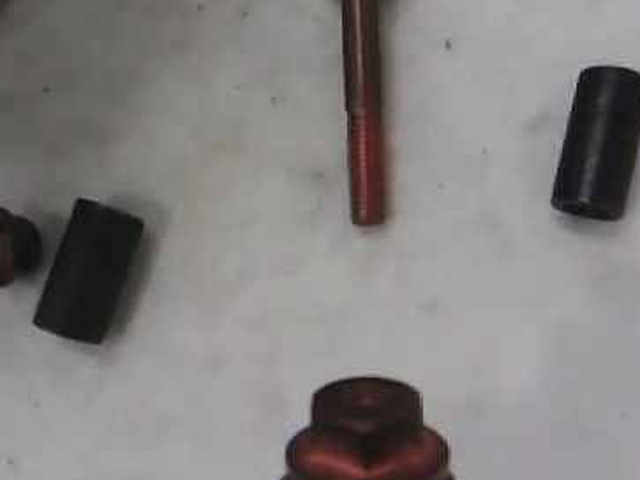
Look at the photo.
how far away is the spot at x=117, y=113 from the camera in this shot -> From the lens, the spot at x=117, y=113 is about 24.1 cm away.
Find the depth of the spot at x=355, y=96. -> The distance between the camera and the spot at x=355, y=96 comes out to 22.2 cm.
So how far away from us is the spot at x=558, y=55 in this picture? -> The distance between the lens and the spot at x=558, y=55 is 22.4 cm.
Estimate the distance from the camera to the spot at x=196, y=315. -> The camera is separated from the spot at x=196, y=315 by 22.9 cm.
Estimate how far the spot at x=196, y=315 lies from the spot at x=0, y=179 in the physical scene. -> The spot at x=0, y=179 and the spot at x=196, y=315 are 6.7 cm apart.
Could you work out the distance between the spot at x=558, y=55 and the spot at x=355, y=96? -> The spot at x=558, y=55 and the spot at x=355, y=96 are 5.3 cm apart.
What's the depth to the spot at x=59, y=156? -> The depth of the spot at x=59, y=156 is 24.2 cm.
